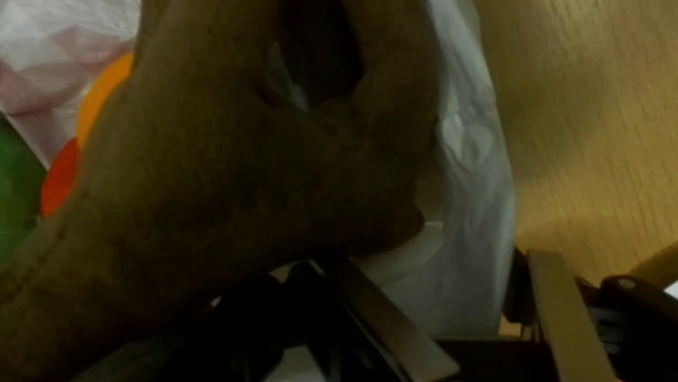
1. What's the range from the camera to the spot at (417, 34) in millimeters?
120 mm
2. What's the range from the camera to the spot at (323, 207) in millimeters?
109 mm
3. What's the range from the camera to the spot at (370, 210) in millimeters?
117 mm
4. What's the range from the camera to the spot at (647, 43) in millimeters?
166 mm
5. What's the range from the camera to the spot at (530, 67) in millimeters?
172 mm
6. What's the range from the camera to the spot at (660, 302) in millimeters?
109 mm
